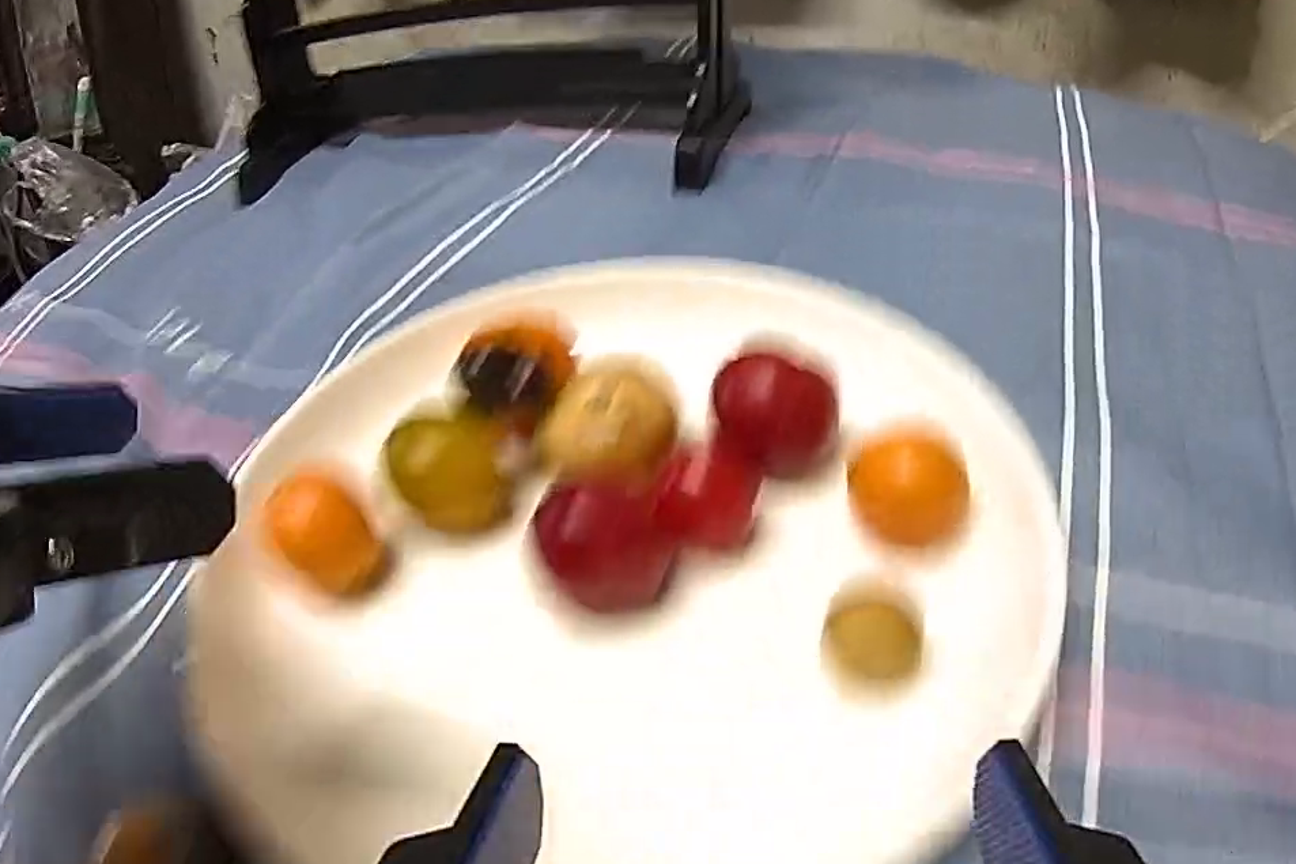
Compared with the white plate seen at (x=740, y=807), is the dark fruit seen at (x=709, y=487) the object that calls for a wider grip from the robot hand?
no
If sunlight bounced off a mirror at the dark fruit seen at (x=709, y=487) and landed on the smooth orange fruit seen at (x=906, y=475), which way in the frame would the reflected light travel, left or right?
right
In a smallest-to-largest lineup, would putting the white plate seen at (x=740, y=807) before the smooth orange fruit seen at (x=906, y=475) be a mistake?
yes
